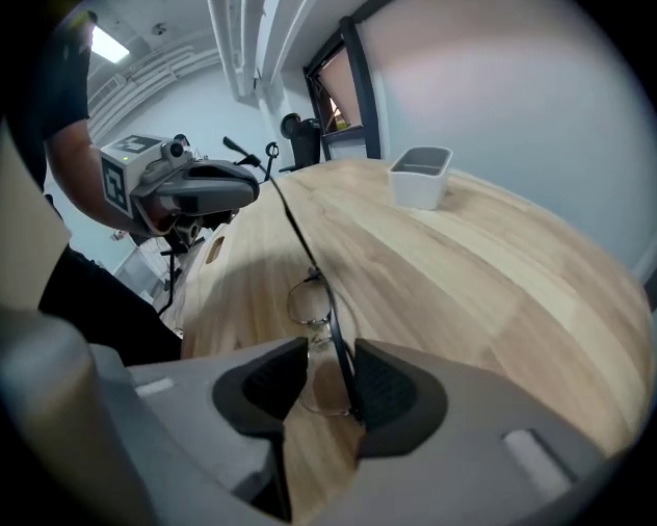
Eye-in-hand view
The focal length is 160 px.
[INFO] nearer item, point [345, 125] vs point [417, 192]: point [417, 192]
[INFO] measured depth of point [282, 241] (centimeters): 26.1
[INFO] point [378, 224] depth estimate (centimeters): 23.4
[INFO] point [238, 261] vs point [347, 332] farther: point [238, 261]
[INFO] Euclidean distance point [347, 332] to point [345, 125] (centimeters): 192.7
